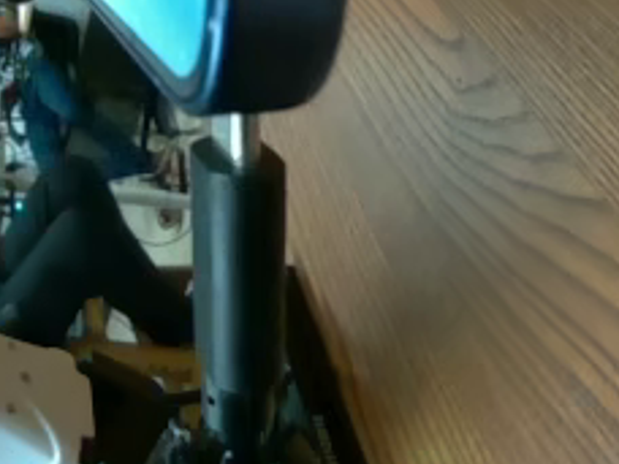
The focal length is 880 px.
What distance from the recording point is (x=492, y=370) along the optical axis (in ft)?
1.270

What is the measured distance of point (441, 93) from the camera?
0.449 metres

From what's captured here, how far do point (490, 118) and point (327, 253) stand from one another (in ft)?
0.556

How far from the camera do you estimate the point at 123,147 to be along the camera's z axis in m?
3.413

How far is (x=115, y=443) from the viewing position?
1.290 ft

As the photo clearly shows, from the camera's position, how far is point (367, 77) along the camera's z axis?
0.523 m

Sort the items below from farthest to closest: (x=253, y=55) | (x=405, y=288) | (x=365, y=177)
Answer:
(x=365, y=177) > (x=405, y=288) > (x=253, y=55)

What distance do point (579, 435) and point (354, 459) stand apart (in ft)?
0.572

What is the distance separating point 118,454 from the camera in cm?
39.1

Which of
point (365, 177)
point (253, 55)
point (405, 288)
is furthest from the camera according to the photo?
point (365, 177)

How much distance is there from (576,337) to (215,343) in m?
0.286

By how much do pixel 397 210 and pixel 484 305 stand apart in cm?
9.5

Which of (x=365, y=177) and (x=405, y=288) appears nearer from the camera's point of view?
(x=405, y=288)

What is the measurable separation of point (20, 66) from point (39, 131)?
319 mm

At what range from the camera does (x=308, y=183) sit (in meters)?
0.584

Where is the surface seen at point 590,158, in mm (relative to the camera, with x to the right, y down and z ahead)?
(108, -29, 346)

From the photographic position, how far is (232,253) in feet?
0.247

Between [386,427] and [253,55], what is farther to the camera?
[386,427]

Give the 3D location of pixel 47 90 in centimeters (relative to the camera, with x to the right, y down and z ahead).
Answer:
(-103.0, -55.4, 337.4)

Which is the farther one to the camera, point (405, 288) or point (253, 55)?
point (405, 288)

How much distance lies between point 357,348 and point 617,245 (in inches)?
7.80

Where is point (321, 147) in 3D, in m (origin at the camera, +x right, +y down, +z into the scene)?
(0.007, -0.055, 0.573)

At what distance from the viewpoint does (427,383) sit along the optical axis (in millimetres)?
432
